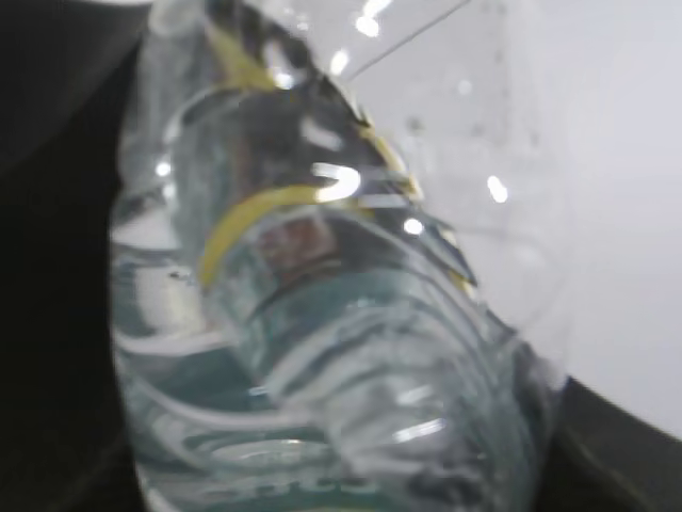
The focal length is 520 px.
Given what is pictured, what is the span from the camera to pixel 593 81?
38.5 centimetres

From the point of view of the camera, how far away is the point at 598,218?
0.396 meters

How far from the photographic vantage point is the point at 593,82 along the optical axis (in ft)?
1.262

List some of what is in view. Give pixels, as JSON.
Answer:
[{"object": "cestbon", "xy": [331, 309]}]

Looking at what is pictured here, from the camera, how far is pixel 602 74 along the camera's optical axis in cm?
38.1

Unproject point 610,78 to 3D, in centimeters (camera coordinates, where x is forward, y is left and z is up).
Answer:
(37.9, -19.2, 11.4)

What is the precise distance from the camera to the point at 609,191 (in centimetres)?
39.1

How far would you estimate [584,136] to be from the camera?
0.392 m

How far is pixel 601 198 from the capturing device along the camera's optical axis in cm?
39.4

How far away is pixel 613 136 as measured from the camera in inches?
15.10

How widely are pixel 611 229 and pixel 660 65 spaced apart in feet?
0.388

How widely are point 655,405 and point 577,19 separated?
28.6 cm

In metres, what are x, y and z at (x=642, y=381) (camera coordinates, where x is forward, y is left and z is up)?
(0.387, -0.219, -0.105)
